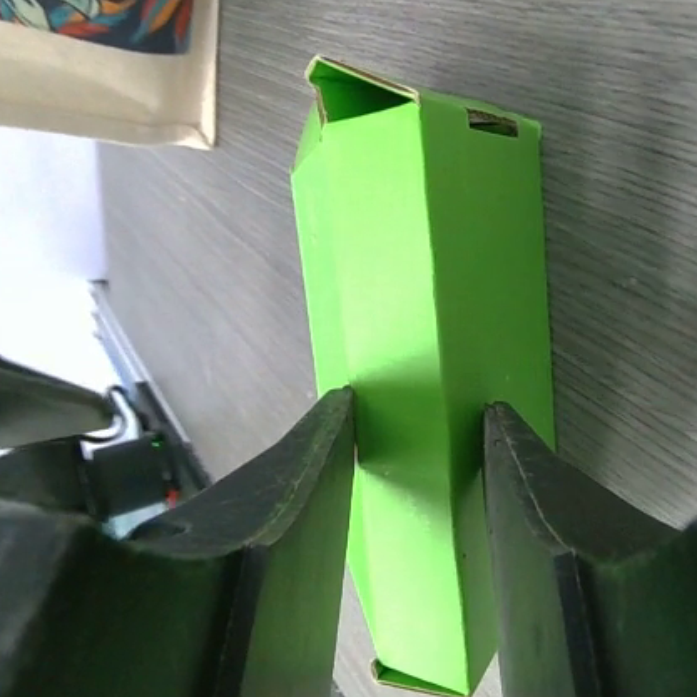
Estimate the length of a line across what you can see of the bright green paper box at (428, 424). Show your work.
Real size ~ 13.1 cm
Opposite edges: (412, 89), (442, 694)
Apparent size = sqrt((442 - 412)**2 + (694 - 89)**2) = 606 px
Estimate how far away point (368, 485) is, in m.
0.146
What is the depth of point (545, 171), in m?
0.189
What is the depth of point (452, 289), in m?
0.135
